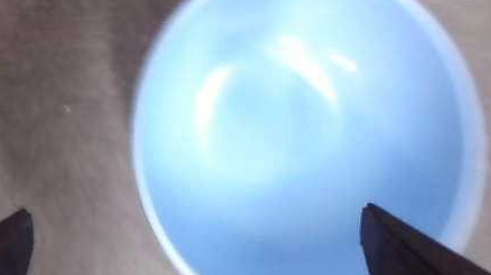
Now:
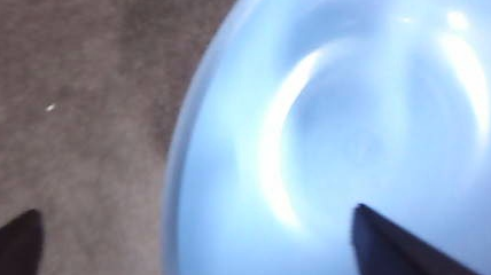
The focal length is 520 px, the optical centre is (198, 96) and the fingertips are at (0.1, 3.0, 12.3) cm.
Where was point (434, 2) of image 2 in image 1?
[291, 35]
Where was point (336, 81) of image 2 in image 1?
[240, 84]
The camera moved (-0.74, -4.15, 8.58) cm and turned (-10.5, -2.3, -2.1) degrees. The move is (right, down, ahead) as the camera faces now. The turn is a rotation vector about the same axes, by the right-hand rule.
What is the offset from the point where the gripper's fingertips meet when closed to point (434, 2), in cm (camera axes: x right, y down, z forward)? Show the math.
In image 1: (291, 35)
Lens distortion: small
Corrected for the turn = (291, 35) rotated by (10.5, 2.3, 2.1) degrees = (321, -62)
Parallax in x = 321 - 434 = -113 px
Pixels from centre = 321 - 198 = 123 px
Depth = (focal length × move right - pixels from centre × move ahead) / parallax = (520 × (-0.74) - 123 × 8.58) / (-113) = (-384.8 - 1055.34) / (-113) = -1440.14 / (-113) = 12.7 cm
Right of the camera = (x - centre x) × depth / focal length = (434 - 198) × 12.7 / 520 = 5.8 cm
Down from the camera = (y - centre y) × depth / focal length = (2 - 96) × 12.7 / 520 = -2.3 cm
From the fingertips = (right, down, depth) - fingertips = (5.8, -2.3, 12.7) - (0.1, 3.0, 12.3) = (5.7, -5.3, 0.4) cm
Would the fingertips close on that exact spot? no
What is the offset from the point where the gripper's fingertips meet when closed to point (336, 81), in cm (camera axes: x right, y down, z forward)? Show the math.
In image 1: (240, 84)
Lens distortion: small
Corrected for the turn = (240, 84) rotated by (10.5, 2.3, 2.1) degrees = (264, -11)
Parallax in y = -11 - 81 = -92 px
Pixels from centre = -11 - 96 = -107 px
Depth = (focal length × move down - pixels from centre × move ahead) / parallax = (520 × (-4.15) - (-107) × 8.58) / (-92) = (-2158 - (-918.06)) / (-92) = -1239.94 / (-92) = 13.5 cm
Right of the camera = (x - centre x) × depth / focal length = (336 - 198) × 13.5 / 520 = 3.6 cm
Down from the camera = (y - centre y) × depth / focal length = (81 - 96) × 13.5 / 520 = -0.4 cm
From the fingertips = (right, down, depth) - fingertips = (3.6, -0.4, 13.5) - (0.1, 3.0, 12.3) = (3.5, -3.4, 1.2) cm
Would the fingertips close on that exact spot? no
